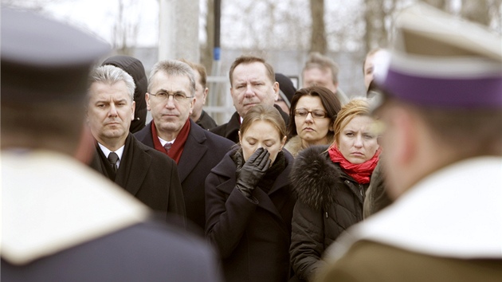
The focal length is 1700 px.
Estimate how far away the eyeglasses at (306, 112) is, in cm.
1171.7
